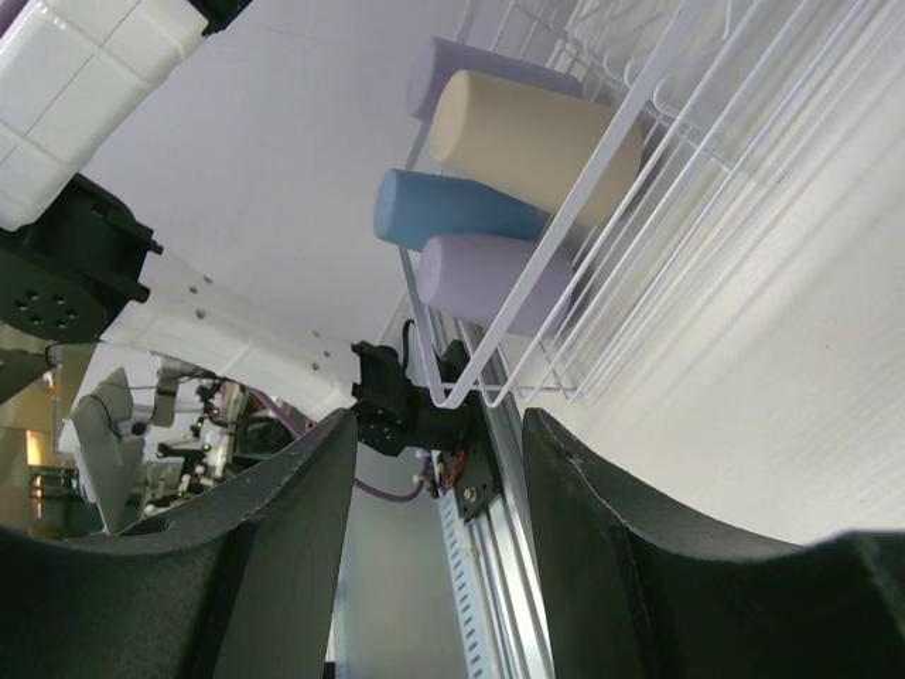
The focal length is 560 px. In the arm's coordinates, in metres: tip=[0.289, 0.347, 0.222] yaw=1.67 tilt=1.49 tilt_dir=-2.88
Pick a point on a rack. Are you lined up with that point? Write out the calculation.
Rack: pixel (789, 62)
Spot straight below the gripper: (869, 505)
Offset right in the picture ~ 0.047 m (measured parallel to the ground, though from here the point appears left of the landing spot)
Offset up in the picture ~ 0.240 m
Picture right, in the arm's axes = (cos(yaw), sin(yaw)) = (cos(1.67), sin(1.67)) = (-0.099, 0.995)
Picture up, in the arm's axes = (-sin(yaw), cos(yaw)) = (-0.995, -0.099)
Move = offset right * picture right + offset up * picture up = 0.047 * (-0.099, 0.995) + 0.240 * (-0.995, -0.099) = (-0.243, 0.023) m
Target = tip + move = (0.289, 0.347) + (-0.243, 0.023) = (0.046, 0.370) m
Distance to move = sqrt((-0.243)**2 + 0.023**2) = 0.244 m
Lined up (within 0.02 m)? 0.244 >= 0.02, so no
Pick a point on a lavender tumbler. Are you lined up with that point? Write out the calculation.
Lavender tumbler: pixel (470, 272)
Spot straight below the gripper: (869, 505)
Offset right in the picture ~ -0.159 m
Offset up in the picture ~ 0.192 m
Picture right, in the arm's axes = (cos(yaw), sin(yaw)) = (cos(1.67), sin(1.67)) = (-0.099, 0.995)
Picture up, in the arm's axes = (-sin(yaw), cos(yaw)) = (-0.995, -0.099)
Move = offset right * picture right + offset up * picture up = -0.159 * (-0.099, 0.995) + 0.192 * (-0.995, -0.099) = (-0.175, -0.177) m
Target = tip + move = (0.289, 0.347) + (-0.175, -0.177) = (0.114, 0.170) m
Distance to move = sqrt((-0.175)**2 + (-0.177)**2) = 0.249 m
Lined up (within 0.02 m)? 0.249 >= 0.02, so no
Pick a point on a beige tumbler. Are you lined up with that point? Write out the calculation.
Beige tumbler: pixel (516, 137)
Spot straight below the gripper: (869, 505)
Offset right in the picture ~ -0.080 m
Offset up in the picture ~ 0.249 m
Picture right, in the arm's axes = (cos(yaw), sin(yaw)) = (cos(1.67), sin(1.67)) = (-0.099, 0.995)
Picture up, in the arm's axes = (-sin(yaw), cos(yaw)) = (-0.995, -0.099)
Move = offset right * picture right + offset up * picture up = -0.080 * (-0.099, 0.995) + 0.249 * (-0.995, -0.099) = (-0.240, -0.104) m
Target = tip + move = (0.289, 0.347) + (-0.240, -0.104) = (0.049, 0.243) m
Distance to move = sqrt((-0.240)**2 + (-0.104)**2) = 0.262 m
Lined up (within 0.02 m)? 0.262 >= 0.02, so no
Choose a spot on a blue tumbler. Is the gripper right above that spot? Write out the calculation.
Blue tumbler: pixel (419, 205)
Spot straight below the gripper: (869, 505)
Offset right in the picture ~ -0.197 m
Offset up in the picture ~ 0.278 m
Picture right, in the arm's axes = (cos(yaw), sin(yaw)) = (cos(1.67), sin(1.67)) = (-0.099, 0.995)
Picture up, in the arm's axes = (-sin(yaw), cos(yaw)) = (-0.995, -0.099)
Move = offset right * picture right + offset up * picture up = -0.197 * (-0.099, 0.995) + 0.278 * (-0.995, -0.099) = (-0.257, -0.224) m
Target = tip + move = (0.289, 0.347) + (-0.257, -0.224) = (0.032, 0.123) m
Distance to move = sqrt((-0.257)**2 + (-0.224)**2) = 0.341 m
Lined up (within 0.02 m)? 0.341 >= 0.02, so no
